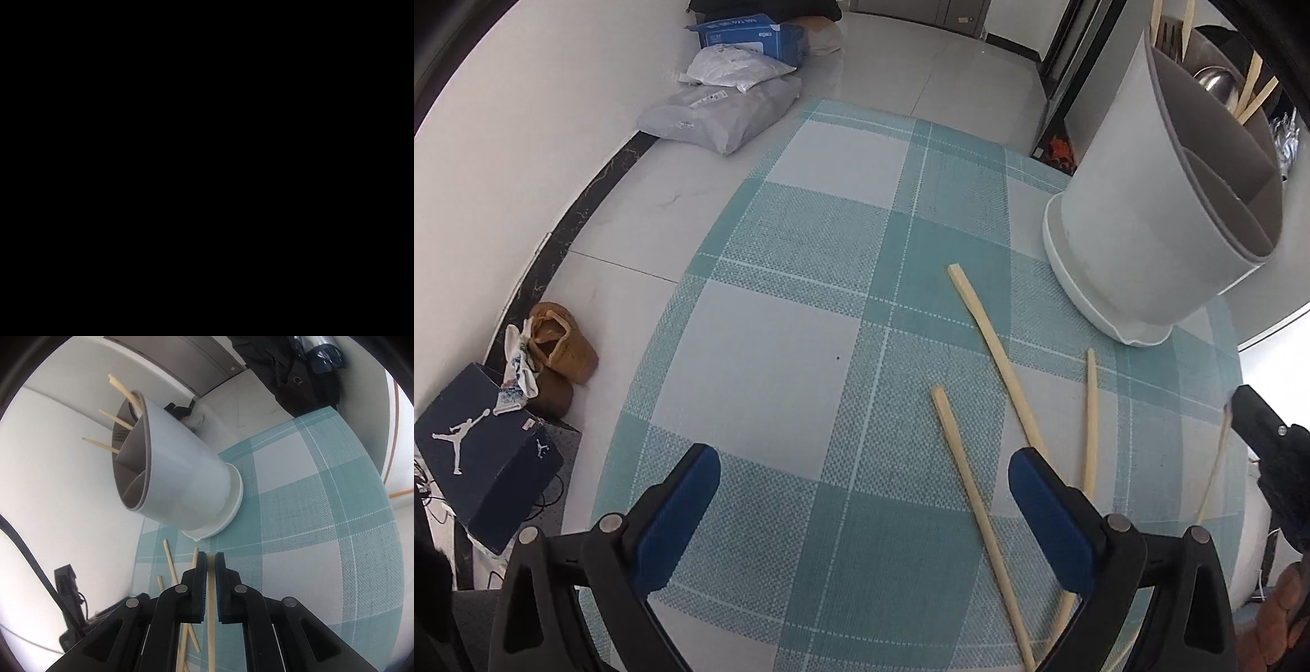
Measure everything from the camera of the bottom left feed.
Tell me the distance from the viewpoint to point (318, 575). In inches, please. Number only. 4.1
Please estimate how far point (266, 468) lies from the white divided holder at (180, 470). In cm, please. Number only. 11.0
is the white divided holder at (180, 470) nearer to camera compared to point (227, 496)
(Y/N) Y
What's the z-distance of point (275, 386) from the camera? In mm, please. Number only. 237
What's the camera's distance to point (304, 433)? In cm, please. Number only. 15.7
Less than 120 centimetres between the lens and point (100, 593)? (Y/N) Y
